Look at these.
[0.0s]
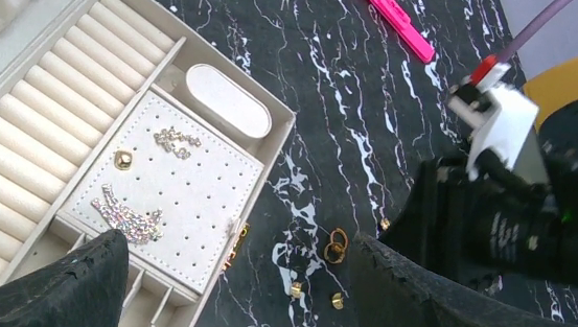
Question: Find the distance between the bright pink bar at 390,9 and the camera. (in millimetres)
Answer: 600mm

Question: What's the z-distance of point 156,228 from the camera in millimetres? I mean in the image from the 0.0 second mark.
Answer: 266mm

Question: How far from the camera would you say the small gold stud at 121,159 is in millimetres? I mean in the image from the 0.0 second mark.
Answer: 270mm

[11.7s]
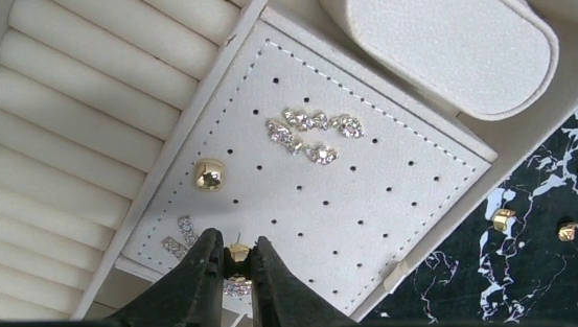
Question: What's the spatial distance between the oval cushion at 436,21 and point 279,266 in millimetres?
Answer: 81mm

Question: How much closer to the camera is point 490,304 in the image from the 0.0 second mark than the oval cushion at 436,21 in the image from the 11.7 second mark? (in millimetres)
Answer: 40mm

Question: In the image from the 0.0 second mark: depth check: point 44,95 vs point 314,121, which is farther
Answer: point 314,121

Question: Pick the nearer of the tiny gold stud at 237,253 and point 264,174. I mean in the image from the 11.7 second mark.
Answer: the tiny gold stud at 237,253

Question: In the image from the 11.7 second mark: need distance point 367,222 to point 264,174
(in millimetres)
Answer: 44mm

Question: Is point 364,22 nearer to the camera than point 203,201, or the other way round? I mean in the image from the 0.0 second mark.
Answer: point 203,201

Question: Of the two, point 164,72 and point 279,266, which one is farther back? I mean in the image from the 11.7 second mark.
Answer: point 164,72

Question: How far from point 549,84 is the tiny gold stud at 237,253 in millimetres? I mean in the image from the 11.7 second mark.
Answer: 114mm

